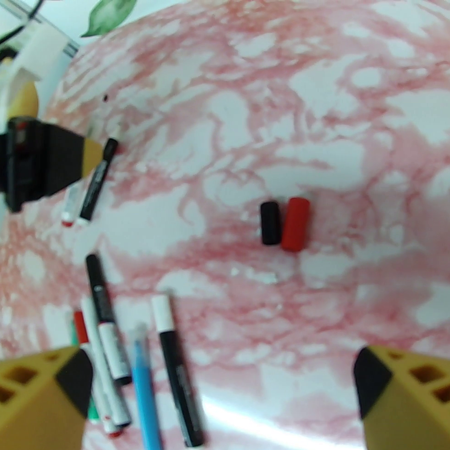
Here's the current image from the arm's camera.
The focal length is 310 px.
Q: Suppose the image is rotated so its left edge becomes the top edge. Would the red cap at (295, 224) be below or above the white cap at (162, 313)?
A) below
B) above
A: A
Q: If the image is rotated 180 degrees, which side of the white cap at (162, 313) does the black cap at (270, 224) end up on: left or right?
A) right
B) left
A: B
